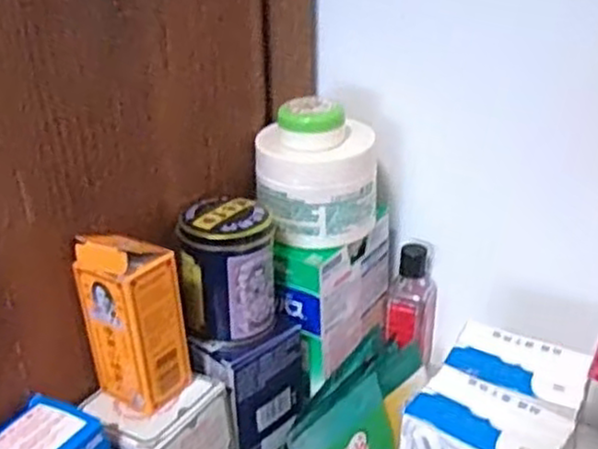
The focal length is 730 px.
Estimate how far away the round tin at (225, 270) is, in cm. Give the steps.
Edges: (225, 197), (225, 342)
Actual size ≈ 7.8 cm
Size in pixels = 342 - 197 = 145 px
Depth = focal length · actual size / size in pixels = 730 · 7.8 / 145 = 39.3 cm
